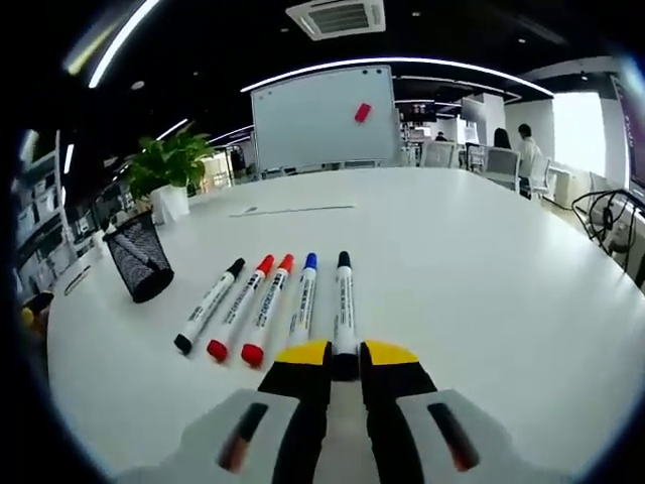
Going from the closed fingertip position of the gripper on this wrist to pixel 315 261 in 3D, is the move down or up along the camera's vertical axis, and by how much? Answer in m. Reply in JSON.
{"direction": "up", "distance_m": 0.040}

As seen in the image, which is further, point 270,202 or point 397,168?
point 397,168

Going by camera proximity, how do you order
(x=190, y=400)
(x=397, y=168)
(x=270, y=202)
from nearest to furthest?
(x=190, y=400), (x=270, y=202), (x=397, y=168)

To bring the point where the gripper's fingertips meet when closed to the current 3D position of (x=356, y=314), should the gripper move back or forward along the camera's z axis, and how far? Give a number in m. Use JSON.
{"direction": "forward", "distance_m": 0.027}

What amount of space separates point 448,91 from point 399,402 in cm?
665.3

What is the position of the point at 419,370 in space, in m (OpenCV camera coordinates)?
(0.034, 0.052, 0.073)

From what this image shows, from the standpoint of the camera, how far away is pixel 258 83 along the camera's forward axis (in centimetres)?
304.7

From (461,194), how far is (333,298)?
411 mm

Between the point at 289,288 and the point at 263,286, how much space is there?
0.030 meters

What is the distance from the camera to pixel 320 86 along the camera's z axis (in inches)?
38.74

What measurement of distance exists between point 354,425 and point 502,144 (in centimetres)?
307.8

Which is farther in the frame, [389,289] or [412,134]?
[412,134]

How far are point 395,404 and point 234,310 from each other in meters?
0.140

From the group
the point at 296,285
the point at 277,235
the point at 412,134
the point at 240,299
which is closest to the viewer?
the point at 240,299

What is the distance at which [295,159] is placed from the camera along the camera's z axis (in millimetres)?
1231

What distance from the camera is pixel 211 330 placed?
14.6 centimetres

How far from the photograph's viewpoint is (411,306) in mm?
153

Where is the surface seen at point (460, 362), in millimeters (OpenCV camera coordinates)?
(75, 70, 99)

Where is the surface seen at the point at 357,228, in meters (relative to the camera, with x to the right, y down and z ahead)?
(0.029, -0.026, 0.301)

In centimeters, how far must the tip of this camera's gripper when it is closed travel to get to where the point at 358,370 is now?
2.6

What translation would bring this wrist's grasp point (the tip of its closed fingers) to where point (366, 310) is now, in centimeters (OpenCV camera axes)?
(1.1, -0.7, 2.9)

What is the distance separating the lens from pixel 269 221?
0.383 m

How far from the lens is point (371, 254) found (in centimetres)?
23.1

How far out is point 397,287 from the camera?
17.5 cm

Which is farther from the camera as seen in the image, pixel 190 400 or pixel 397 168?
pixel 397 168

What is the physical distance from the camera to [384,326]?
13.9 centimetres

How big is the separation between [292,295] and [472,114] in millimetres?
3556
